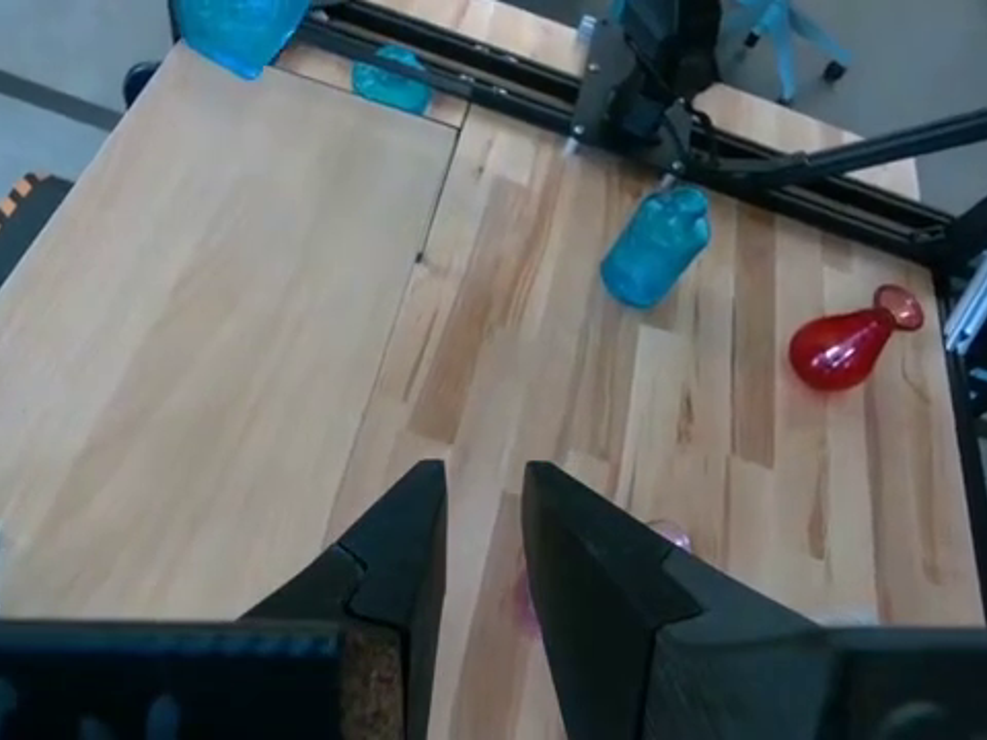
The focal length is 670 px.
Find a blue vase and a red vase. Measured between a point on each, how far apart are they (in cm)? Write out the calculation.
Blue vase: at (663, 239), depth ≈ 54.7 cm
Red vase: at (835, 346), depth ≈ 56.8 cm
Gap across the image ≈ 17.9 cm
Depth gap = 56.8 - 54.7 = 2.1 cm
Distance = sqrt(gap across the image^2 + depth gap^2) = sqrt(17.9^2 + 2.1^2) = 18.0 cm
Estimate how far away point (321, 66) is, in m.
0.672
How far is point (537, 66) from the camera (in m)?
0.710
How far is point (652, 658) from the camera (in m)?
0.060
